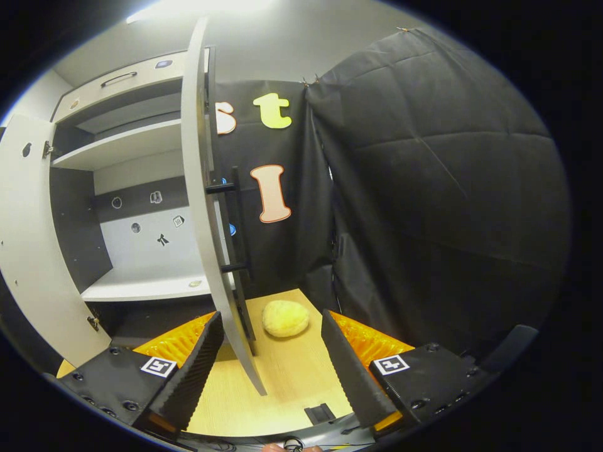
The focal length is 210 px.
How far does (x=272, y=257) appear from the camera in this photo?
38.81 inches

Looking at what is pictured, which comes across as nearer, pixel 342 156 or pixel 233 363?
pixel 233 363

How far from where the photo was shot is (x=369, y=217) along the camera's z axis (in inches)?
33.94

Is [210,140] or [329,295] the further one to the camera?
[329,295]

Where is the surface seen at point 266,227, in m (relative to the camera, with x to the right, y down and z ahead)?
(-0.166, 0.008, 0.952)

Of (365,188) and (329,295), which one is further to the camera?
(329,295)

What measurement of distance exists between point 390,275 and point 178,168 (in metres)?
0.94

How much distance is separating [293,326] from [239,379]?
27.1cm

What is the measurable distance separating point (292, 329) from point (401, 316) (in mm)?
518

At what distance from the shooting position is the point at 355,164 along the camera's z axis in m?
0.85

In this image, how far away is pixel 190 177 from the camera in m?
0.14

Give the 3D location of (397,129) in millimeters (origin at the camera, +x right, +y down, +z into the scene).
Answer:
(357, -386, 587)

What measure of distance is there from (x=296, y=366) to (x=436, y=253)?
61.0 cm

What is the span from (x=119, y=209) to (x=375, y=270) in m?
1.08

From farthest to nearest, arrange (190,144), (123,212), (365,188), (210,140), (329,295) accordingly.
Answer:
(329,295)
(365,188)
(123,212)
(210,140)
(190,144)

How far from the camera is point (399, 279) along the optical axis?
754 mm

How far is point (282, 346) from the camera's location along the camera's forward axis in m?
0.55

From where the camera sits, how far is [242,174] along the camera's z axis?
0.87 metres

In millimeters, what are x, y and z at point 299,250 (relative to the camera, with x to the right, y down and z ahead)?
(-10, 146, 1069)

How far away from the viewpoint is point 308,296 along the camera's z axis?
1079 millimetres

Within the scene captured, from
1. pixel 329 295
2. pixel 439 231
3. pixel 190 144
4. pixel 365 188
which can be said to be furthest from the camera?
pixel 329 295

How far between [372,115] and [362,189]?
1.223 ft

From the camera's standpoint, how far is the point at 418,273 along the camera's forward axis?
66.6cm
